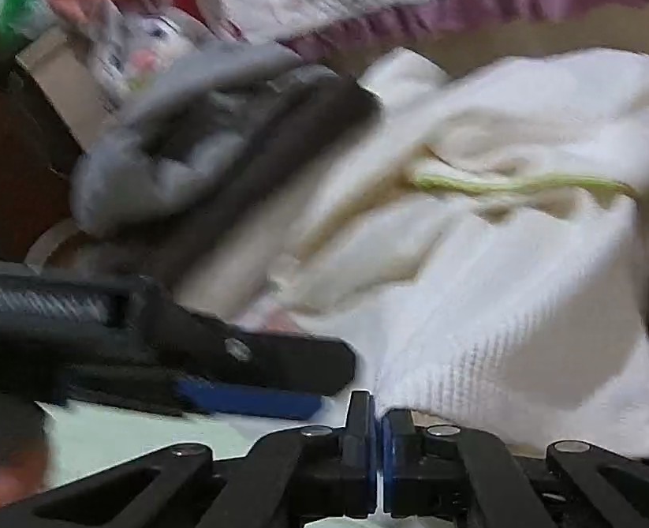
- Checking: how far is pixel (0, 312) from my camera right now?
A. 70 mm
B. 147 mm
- B. 147 mm
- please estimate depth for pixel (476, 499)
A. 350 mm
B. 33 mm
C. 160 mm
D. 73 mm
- D. 73 mm
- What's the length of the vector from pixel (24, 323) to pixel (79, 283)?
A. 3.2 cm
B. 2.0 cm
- B. 2.0 cm
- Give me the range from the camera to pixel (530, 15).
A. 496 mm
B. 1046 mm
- A. 496 mm
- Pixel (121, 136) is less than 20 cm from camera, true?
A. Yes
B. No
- B. No
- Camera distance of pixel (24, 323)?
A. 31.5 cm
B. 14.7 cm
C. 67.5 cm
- B. 14.7 cm
